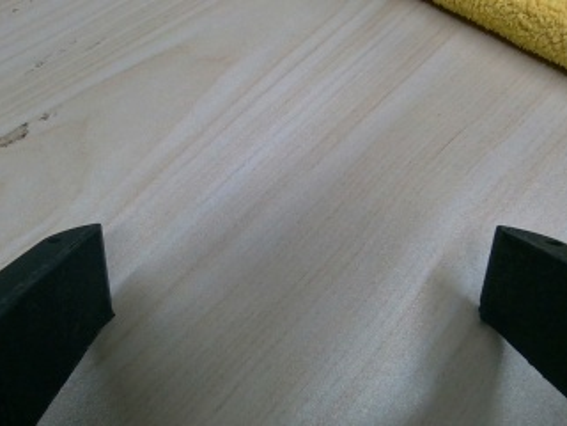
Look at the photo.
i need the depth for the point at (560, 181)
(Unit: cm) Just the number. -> 12.0
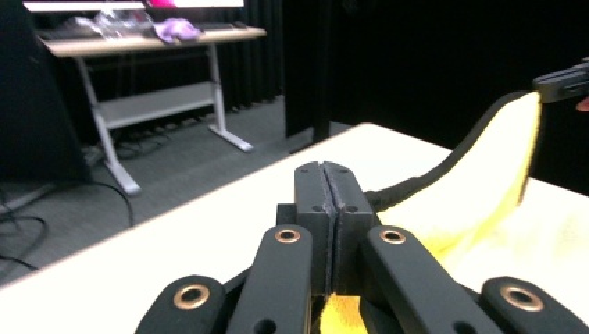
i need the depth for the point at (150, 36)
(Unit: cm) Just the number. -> 142.1
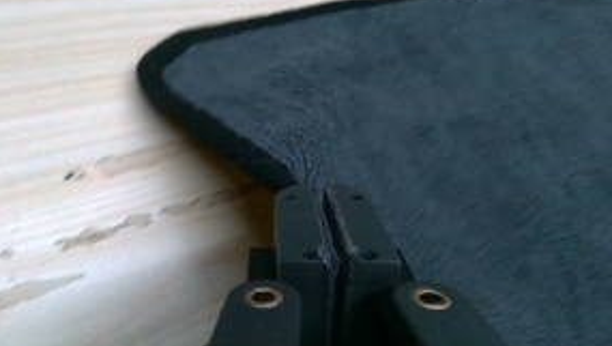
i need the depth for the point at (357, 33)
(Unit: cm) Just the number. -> 24.0
